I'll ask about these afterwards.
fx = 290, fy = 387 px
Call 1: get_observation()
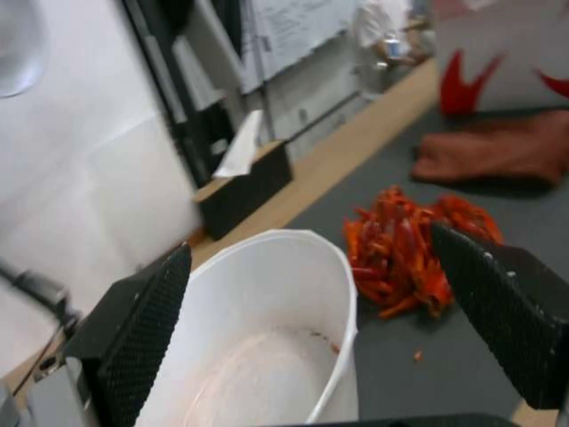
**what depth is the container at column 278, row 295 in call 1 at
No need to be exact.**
33 centimetres

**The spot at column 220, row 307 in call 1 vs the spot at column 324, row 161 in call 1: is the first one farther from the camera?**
no

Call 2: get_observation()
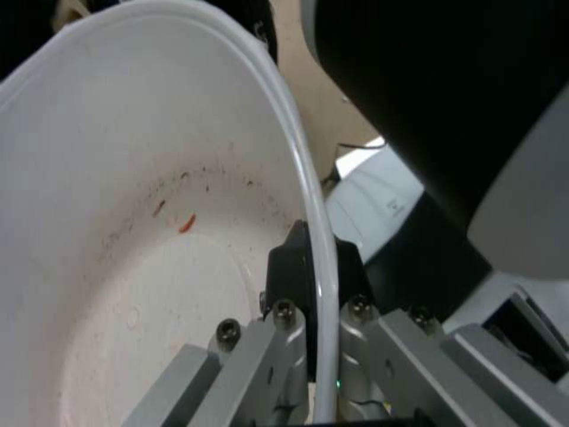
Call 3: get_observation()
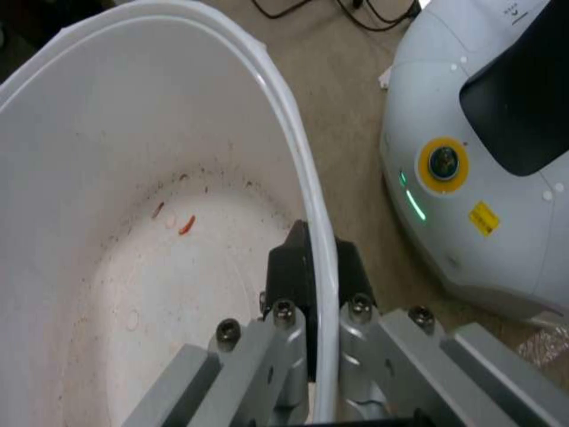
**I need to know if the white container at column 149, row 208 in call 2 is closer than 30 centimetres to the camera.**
yes

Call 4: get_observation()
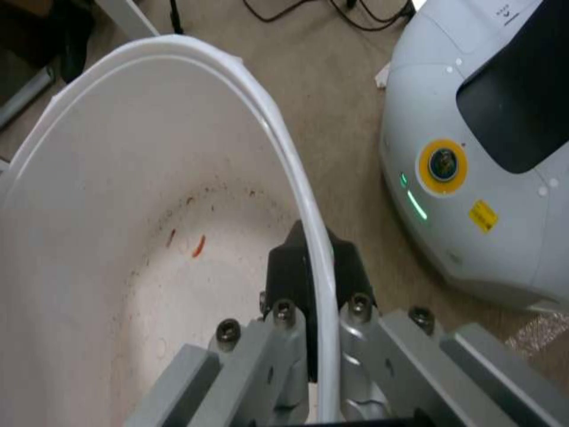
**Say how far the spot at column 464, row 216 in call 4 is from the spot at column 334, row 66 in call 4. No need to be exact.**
56 centimetres

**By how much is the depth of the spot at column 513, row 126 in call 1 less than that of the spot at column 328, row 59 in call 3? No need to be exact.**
48 centimetres

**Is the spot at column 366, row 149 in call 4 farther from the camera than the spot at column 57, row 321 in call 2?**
yes

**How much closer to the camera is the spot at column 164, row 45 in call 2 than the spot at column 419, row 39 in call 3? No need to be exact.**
43 centimetres

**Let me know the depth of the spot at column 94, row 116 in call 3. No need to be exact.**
20 centimetres

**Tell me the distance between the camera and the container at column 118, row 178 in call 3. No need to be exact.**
23 centimetres

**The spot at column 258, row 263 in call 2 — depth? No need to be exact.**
20 centimetres

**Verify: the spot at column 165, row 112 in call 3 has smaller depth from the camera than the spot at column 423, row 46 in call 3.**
yes

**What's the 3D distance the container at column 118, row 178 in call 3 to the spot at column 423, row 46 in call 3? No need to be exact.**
60 centimetres

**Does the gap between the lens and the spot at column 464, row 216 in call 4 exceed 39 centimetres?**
yes

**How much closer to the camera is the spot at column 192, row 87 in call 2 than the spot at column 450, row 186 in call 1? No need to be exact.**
24 centimetres

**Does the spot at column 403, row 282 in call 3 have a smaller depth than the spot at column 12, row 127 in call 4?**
yes

